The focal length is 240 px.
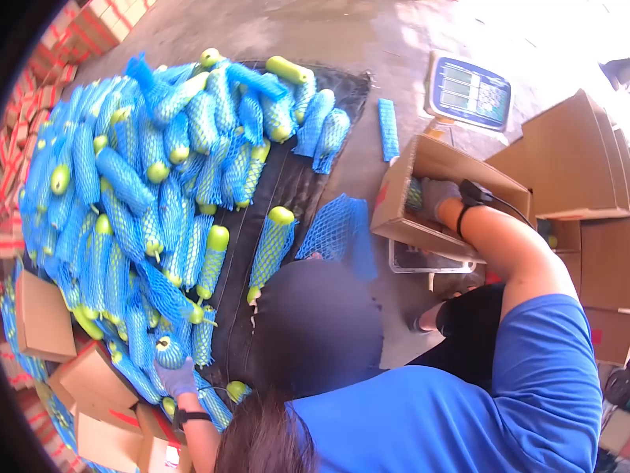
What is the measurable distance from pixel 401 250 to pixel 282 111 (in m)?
0.529

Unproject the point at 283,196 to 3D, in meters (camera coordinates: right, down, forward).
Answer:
(-0.098, -0.120, 0.722)

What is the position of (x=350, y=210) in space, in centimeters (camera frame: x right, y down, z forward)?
(10.3, -7.6, 70.1)

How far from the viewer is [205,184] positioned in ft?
2.035

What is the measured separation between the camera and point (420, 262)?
0.638 metres

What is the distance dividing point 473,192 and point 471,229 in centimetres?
7.6

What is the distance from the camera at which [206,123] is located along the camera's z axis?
0.553m

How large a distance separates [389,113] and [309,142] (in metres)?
0.308

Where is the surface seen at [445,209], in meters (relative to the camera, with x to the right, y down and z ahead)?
(0.269, -0.057, 0.446)

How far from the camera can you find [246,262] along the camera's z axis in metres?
0.720

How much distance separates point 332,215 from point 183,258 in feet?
1.502

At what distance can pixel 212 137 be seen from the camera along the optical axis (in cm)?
55.0

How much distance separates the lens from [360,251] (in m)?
0.713

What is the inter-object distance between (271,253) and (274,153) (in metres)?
0.321

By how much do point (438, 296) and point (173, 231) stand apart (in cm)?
80.3

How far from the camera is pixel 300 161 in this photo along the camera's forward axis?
0.721m

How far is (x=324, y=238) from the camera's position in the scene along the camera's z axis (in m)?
0.692

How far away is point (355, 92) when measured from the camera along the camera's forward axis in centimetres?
73.9
